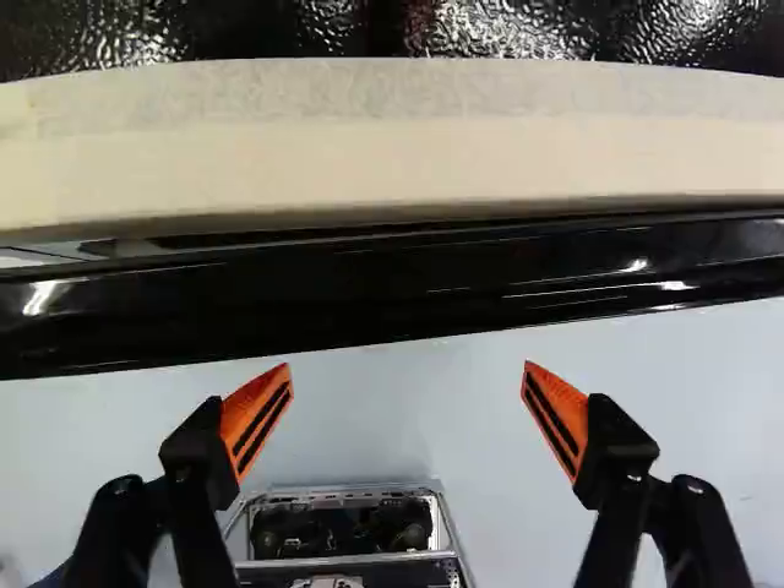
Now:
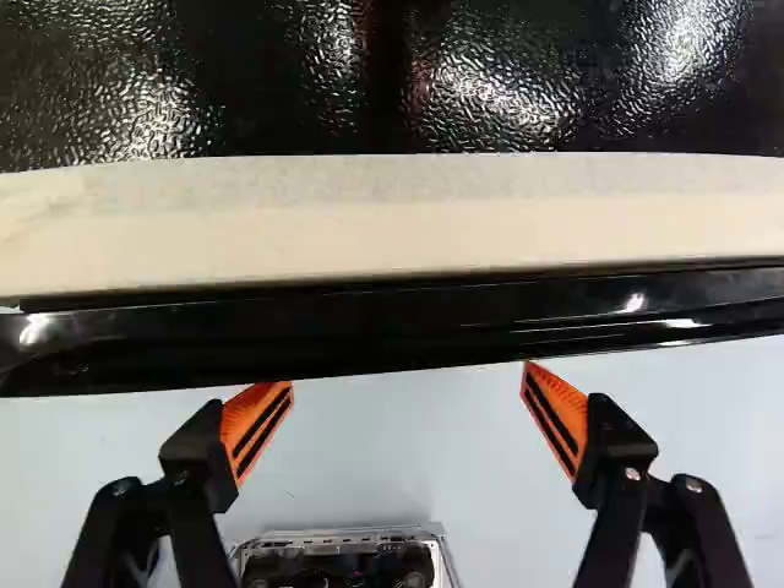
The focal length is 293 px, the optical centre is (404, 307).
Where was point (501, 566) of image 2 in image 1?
[496, 519]
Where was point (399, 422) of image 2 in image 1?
[399, 386]
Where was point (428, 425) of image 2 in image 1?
[427, 390]
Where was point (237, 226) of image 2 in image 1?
[200, 139]
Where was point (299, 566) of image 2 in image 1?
[305, 519]
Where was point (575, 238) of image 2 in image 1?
[606, 161]
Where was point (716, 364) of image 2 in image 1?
[716, 331]
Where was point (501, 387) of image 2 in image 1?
[501, 353]
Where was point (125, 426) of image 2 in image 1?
[128, 392]
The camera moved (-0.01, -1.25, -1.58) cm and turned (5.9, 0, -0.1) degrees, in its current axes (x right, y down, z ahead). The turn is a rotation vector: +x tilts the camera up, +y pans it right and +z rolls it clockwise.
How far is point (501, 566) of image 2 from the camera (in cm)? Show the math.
Same point in image 1: (496, 519)
Lens distortion: small
With the camera's turn undone = (496, 519) rotated by (-5.9, 0, 0.1) degrees = (504, 569)
Disparity in x = 504 - 501 = 3 px, too small to triangulate
Estimated depth: about 87.4 cm
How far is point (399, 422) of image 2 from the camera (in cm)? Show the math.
Same point in image 1: (399, 386)
Lens distortion: small
With the camera's turn undone = (399, 386) rotated by (-5.9, 0, 0.1) degrees = (399, 419)
Disparity in y = 419 - 422 = -3 px, too small to triangulate
Estimated depth: about 89.3 cm
